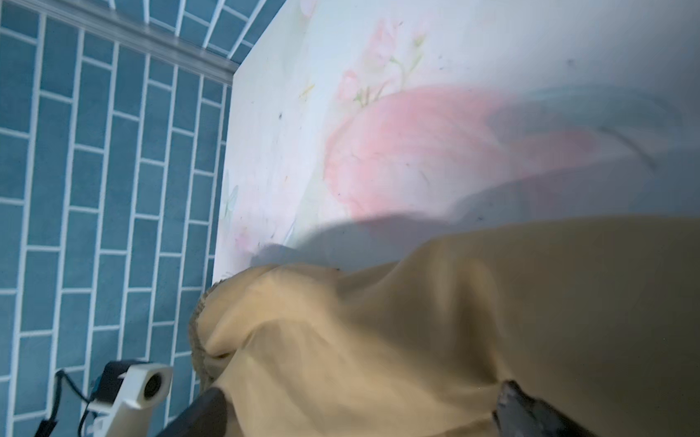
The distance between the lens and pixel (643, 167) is 2.9 inches.
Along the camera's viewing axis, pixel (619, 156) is 3.1 inches out.
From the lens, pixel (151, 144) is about 20.2 inches away.
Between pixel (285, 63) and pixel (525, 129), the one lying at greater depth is pixel (285, 63).
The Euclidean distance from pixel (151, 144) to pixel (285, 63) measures 13.5 inches.
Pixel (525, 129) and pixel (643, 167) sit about 1.4 inches from each other.
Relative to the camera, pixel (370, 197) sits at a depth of 6.7 inches.
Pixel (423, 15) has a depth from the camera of 5.9 inches.
